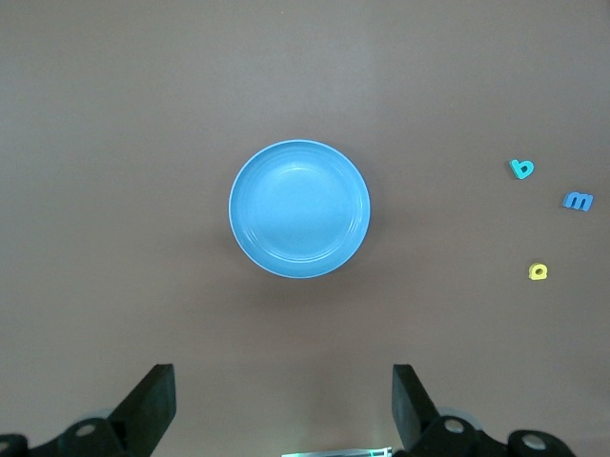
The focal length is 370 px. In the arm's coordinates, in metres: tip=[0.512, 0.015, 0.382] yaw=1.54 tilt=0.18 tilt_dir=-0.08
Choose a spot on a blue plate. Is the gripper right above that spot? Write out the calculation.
Blue plate: at (299, 204)
Spot straight below the gripper: (302, 205)
Error right in the image ≈ -0.004 m
Error up in the image ≈ 0.002 m
Image right, in the arm's axes = (cos(yaw), sin(yaw)) = (cos(1.54), sin(1.54)) = (0.031, 1.000)
Image up, in the arm's axes = (-sin(yaw), cos(yaw)) = (-1.000, 0.031)
Move = error right × image right + error up × image up = -0.004 × (0.031, 1.000) + 0.002 × (-1.000, 0.031) = (-0.002, -0.004) m
Goal = tip + move = (0.512, 0.015) + (-0.002, -0.004) = (0.510, 0.011) m
Length of the move = √((-0.002)² + (-0.004)²) = 0.004 m
Lined up (within 0.02 m)? 0.004 < 0.02, so yes
